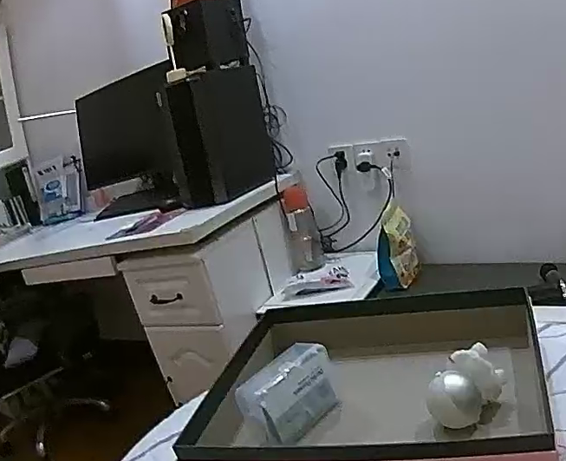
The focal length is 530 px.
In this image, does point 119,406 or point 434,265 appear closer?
point 434,265

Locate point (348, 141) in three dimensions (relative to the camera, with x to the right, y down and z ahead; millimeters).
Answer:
(187, -270, 1599)

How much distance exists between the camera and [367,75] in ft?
4.929

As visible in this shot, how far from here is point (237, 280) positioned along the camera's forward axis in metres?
1.427

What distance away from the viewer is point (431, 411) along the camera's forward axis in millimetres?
391

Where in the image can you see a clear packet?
(291, 391)

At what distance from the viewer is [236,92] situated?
1521 mm

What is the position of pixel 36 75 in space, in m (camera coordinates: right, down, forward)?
(-1.180, -0.746, 2.252)

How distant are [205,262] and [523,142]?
889 mm

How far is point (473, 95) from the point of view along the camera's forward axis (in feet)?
4.495

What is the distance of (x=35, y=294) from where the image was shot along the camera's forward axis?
1847 millimetres

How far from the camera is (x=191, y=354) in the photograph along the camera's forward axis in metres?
1.440

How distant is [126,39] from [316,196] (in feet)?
3.251

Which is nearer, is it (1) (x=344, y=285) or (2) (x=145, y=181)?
(1) (x=344, y=285)

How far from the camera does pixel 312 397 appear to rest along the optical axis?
448 millimetres

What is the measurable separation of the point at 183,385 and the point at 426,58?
1.149 meters

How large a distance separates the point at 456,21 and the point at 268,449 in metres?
1.305

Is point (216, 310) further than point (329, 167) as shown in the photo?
No
